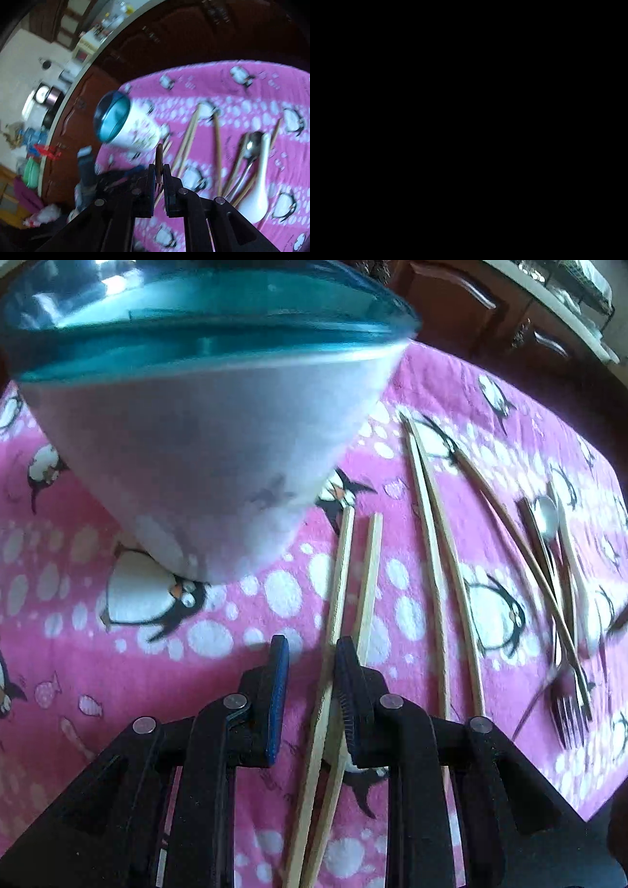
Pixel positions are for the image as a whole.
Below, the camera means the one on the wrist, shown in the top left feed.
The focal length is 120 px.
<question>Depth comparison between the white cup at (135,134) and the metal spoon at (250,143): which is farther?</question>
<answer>white cup</answer>
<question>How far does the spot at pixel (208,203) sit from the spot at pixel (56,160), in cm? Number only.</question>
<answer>130.4</answer>
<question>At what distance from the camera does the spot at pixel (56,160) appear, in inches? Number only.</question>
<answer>33.8</answer>
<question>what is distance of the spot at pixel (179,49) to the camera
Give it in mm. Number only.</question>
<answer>597</answer>
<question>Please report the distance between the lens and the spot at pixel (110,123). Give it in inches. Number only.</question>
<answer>11.5</answer>
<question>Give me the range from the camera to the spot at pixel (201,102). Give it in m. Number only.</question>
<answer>0.248</answer>
